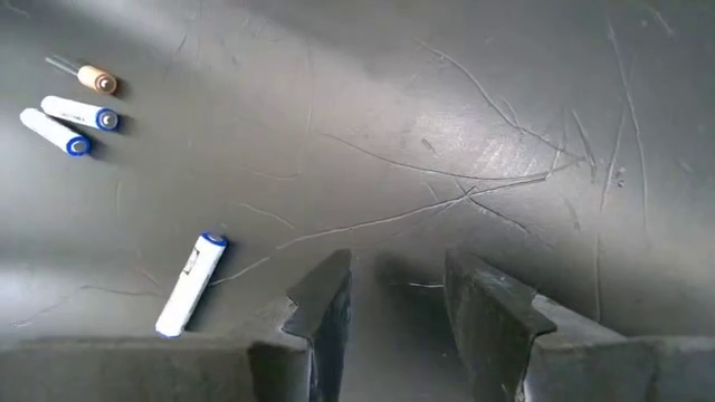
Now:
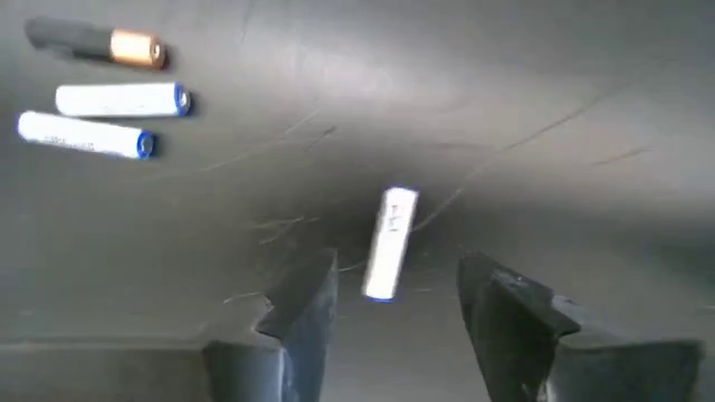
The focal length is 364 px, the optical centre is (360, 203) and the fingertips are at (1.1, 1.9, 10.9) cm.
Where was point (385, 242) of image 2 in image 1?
[181, 284]
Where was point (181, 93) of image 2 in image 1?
[104, 114]
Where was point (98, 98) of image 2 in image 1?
[62, 107]
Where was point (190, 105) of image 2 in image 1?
[117, 124]
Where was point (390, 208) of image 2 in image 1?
[195, 252]
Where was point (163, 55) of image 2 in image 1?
[114, 86]
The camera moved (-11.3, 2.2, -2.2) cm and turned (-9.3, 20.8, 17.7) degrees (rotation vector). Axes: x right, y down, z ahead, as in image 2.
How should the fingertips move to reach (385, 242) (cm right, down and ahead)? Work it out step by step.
Match in image 1: (181, 284)
Lens distortion: small
Corrected for the turn = (181, 284) rotated by (9.3, -20.8, -17.7) degrees = (23, 324)
Parallax in x = 23 - 385 = -362 px
Pixels from centre = 23 - 360 = -337 px
Depth = (focal length * move right - pixels from centre * move ahead) / parallax = (364 * (-11.3) - (-337) * (-2.2)) / (-362) = (-4113.2 - 741.4) / (-362) = -4854.6 / (-362) = 13.4 cm
Right of the camera = (x - centre x) * depth / focal length = (385 - 360) * 13.4 / 364 = 0.9 cm
Down from the camera = (y - centre y) * depth / focal length = (242 - 203) * 13.4 / 364 = 1.4 cm
From the fingertips = (right, down, depth) - fingertips = (0.9, 1.4, 13.4) - (1.1, 1.9, 10.9) = (-0.2, -0.5, 2.5) cm
Between the fingers? no
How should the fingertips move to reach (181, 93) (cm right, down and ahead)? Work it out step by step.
Match in image 1: (104, 114)
Lens distortion: small
Corrected for the turn = (104, 114) rotated by (9.3, -20.8, -17.7) degrees = (-241, 145)
Parallax in x = -241 - 181 = -422 px
Pixels from centre = -241 - 360 = -601 px
Depth = (focal length * move right - pixels from centre * move ahead) / parallax = (364 * (-11.3) - (-601) * (-2.2)) / (-422) = (-4113.2 - 1322.2) / (-422) = -5435.4 / (-422) = 12.9 cm
Right of the camera = (x - centre x) * depth / focal length = (181 - 360) * 12.9 / 364 = -6.3 cm
Down from the camera = (y - centre y) * depth / focal length = (93 - 203) * 12.9 / 364 = -3.9 cm
From the fingertips = (right, down, depth) - fingertips = (-6.3, -3.9, 12.9) - (1.1, 1.9, 10.9) = (-7.4, -5.8, 2.0) cm
Between the fingers? no
